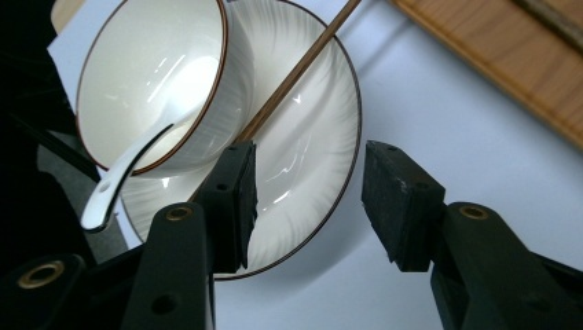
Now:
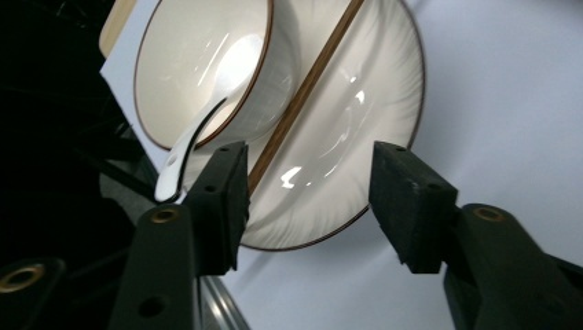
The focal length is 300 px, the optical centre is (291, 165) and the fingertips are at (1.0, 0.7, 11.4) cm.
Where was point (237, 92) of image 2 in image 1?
[185, 118]
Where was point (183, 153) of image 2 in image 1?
[118, 179]
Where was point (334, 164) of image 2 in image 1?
[285, 191]
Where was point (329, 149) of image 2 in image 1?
[273, 176]
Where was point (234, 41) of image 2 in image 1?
[189, 61]
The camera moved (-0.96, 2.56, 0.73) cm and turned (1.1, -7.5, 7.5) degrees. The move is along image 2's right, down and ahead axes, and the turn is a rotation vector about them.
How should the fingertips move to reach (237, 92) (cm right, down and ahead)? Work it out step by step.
Match in image 1: (185, 118)
Lens distortion: small
With the camera's turn undone = (185, 118) rotated by (-1.1, 7.5, -7.5) degrees = (223, 137)
Shift in y = 137 − 92 = 45 px
Pixels from centre = 137 − 165 = -28 px
Depth = (focal length × move down − pixels from centre × move ahead) / shift = (300 × 2.56 − (-28) × 0.73) / 45 = (768 − (-20.44)) / 45 = 788.44 / 45 = 17.5 cm
Right of the camera = (x − centre x) × depth / focal length = (237 − 291) × 17.5 / 300 = -3.1 cm
Down from the camera = (y − centre y) × depth / focal length = (92 − 165) × 17.5 / 300 = -4.3 cm
From the fingertips = (right, down, depth) − fingertips = (-3.1, -4.3, 17.5) − (1.0, 0.7, 11.4) = (-4.1, -5.0, 6.1) cm
Would closing now pinch that exact spot? no
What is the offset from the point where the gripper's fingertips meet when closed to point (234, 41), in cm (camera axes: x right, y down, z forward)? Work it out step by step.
Match in image 1: (189, 61)
Lens distortion: small
With the camera's turn undone = (189, 61) rotated by (-1.1, 7.5, -7.5) degrees = (220, 82)
Shift in y = 82 − 41 = 41 px
Pixels from centre = 82 − 165 = -83 px
Depth = (focal length × move down − pixels from centre × move ahead) / shift = (300 × 2.56 − (-83) × 0.73) / 41 = (768 − (-60.59)) / 41 = 828.59 / 41 = 20.2 cm
Right of the camera = (x − centre x) × depth / focal length = (234 − 291) × 20.2 / 300 = -3.8 cm
Down from the camera = (y − centre y) × depth / focal length = (41 − 165) × 20.2 / 300 = -8.3 cm
From the fingertips = (right, down, depth) − fingertips = (-3.8, -8.3, 20.2) − (1.0, 0.7, 11.4) = (-4.8, -9.0, 8.8) cm
Would closing now pinch that exact spot? no
